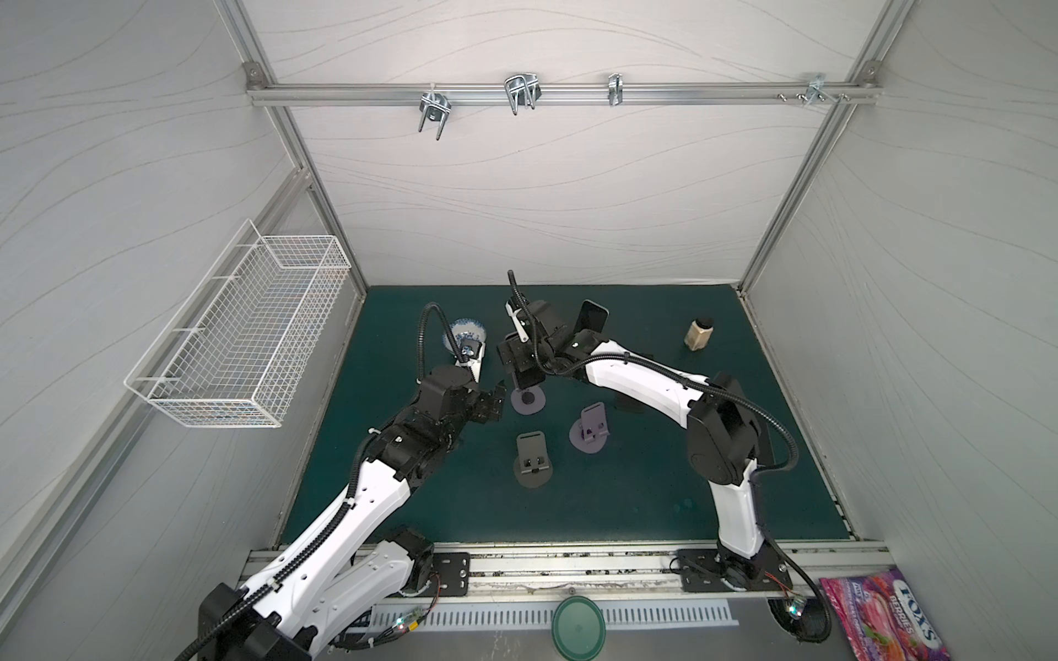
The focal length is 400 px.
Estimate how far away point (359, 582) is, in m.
0.55
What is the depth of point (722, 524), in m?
0.64
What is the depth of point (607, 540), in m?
0.79
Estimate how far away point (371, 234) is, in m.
1.13
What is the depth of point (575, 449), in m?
0.92
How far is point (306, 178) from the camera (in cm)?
95.0
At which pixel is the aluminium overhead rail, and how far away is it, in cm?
(548, 93), 80.2 cm
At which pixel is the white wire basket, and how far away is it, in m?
(236, 352), 0.694 m
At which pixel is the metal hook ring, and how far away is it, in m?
(614, 95), 0.798 m
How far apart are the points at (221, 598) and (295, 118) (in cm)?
89.4
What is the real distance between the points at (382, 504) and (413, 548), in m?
0.21
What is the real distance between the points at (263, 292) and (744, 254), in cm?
121.5
